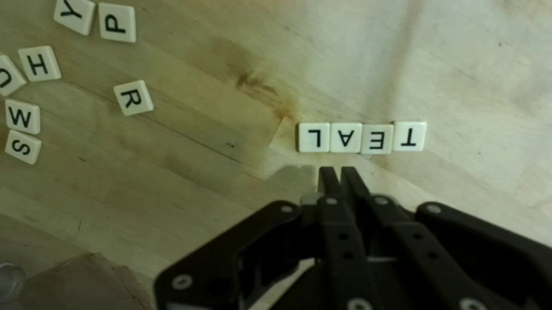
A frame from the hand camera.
the tile at column 346, row 137 range from camera: 19.3 cm
the spot at column 449, row 263 z-depth: 8.4 cm
the spot at column 213, row 45 range from camera: 18.1 cm
